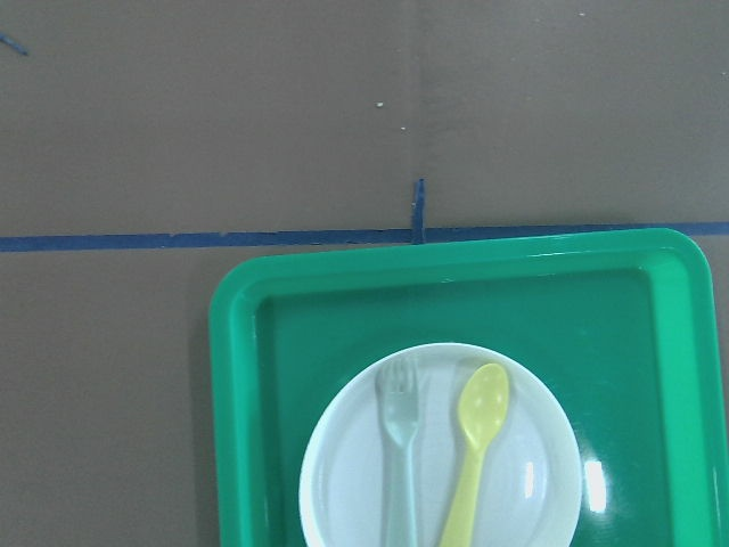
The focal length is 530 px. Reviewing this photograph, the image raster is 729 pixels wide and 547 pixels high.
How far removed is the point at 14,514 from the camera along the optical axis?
36.3cm

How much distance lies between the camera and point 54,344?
369mm

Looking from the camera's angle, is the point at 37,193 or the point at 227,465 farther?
the point at 37,193

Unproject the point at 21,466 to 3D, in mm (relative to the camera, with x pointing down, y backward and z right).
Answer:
(132, -365, -238)

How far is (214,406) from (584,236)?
26.2cm

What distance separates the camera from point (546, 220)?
1.234 ft

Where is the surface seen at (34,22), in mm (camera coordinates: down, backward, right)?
(-181, -374, -235)

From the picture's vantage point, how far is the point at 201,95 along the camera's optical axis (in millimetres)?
372

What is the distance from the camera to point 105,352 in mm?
373

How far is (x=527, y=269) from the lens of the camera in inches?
14.47

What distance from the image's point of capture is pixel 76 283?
1.221 ft

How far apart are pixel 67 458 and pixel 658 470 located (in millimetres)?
415

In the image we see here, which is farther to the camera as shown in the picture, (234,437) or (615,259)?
(615,259)

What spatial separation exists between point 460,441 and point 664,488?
6.03 inches

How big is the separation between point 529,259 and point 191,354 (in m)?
0.244

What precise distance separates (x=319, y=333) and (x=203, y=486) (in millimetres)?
141

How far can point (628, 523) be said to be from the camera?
366mm

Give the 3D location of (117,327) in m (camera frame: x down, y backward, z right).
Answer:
(0.037, -0.374, -0.175)

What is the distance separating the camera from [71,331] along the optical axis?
371mm

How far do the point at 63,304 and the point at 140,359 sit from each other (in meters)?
0.066

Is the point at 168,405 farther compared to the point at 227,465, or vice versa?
the point at 168,405
